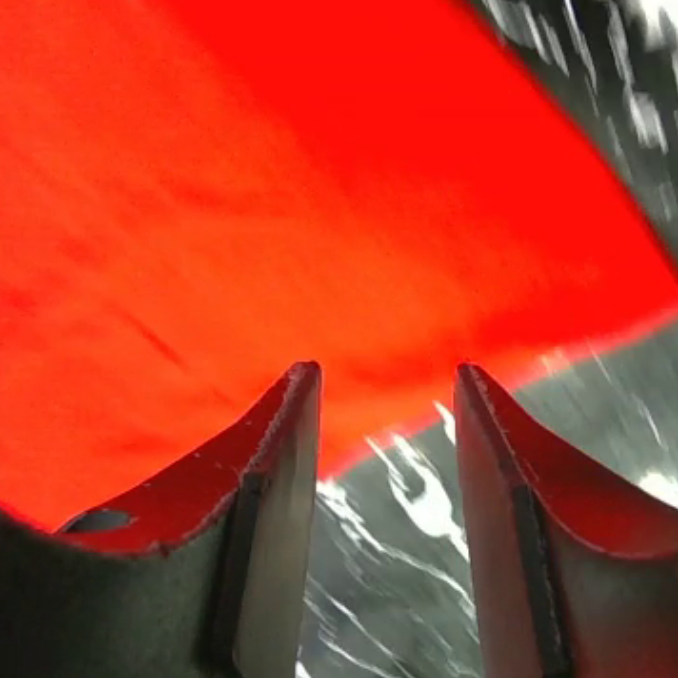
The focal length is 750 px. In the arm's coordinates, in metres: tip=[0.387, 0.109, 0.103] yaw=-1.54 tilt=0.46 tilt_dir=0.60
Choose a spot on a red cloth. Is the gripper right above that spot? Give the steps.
Red cloth: pixel (147, 134)
Going straight down, the gripper lands at: (466, 210)
Error right in the image ≈ -0.103 m
Error up in the image ≈ 0.019 m
Image right, in the arm's axes = (cos(yaw), sin(yaw)) = (cos(-1.54), sin(-1.54)) = (0.031, -1.000)
Image up, in the arm's axes = (-sin(yaw), cos(yaw)) = (1.000, 0.031)
Move = error right × image right + error up × image up = -0.103 × (0.031, -1.000) + 0.019 × (1.000, 0.031) = (0.016, 0.104) m
Target = tip + move = (0.387, 0.109) + (0.016, 0.104) = (0.403, 0.213) m
Distance to move = √(0.016² + 0.104²) = 0.105 m
Lined up (within 0.02 m)? 0.105 ≥ 0.02, so no
